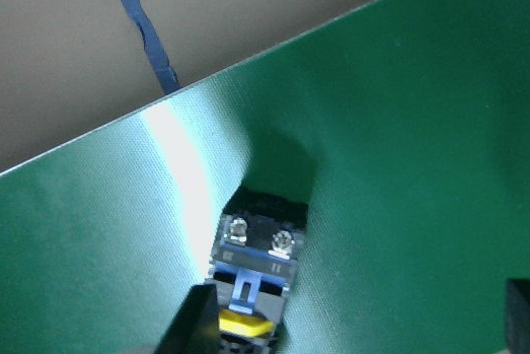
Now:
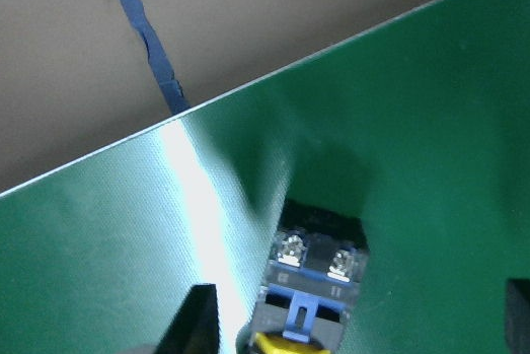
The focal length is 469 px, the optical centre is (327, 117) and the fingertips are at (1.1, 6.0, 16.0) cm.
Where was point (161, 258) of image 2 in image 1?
[127, 241]
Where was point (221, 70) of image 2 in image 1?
[213, 57]
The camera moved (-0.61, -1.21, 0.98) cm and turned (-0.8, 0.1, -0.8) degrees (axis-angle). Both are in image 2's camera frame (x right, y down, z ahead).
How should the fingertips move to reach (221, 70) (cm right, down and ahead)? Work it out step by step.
In image 1: (213, 57)
Lens distortion: small
Corrected for the turn = (213, 57) rotated by (0.8, -0.1, 0.8) degrees = (213, 49)
Parallax in y = 49 − 70 = -21 px
Pixels from centre = 49 − 117 = -68 px
Depth = (focal length × move down − pixels from centre × move ahead) / parallax = (469 × (-1.21) − (-68) × 0.98) / (-21) = (-567.49 − (-66.64)) / (-21) = -500.85 / (-21) = 23.9 cm
Right of the camera = (x − centre x) × depth / focal length = (221 − 327) × 23.9 / 469 = -5.4 cm
Down from the camera = (y − centre y) × depth / focal length = (70 − 117) × 23.9 / 469 = -2.4 cm
From the fingertips = (right, down, depth) − fingertips = (-5.4, -2.4, 23.9) − (1.1, 6.0, 16.0) = (-6.5, -8.4, 7.9) cm
Between the fingers? no
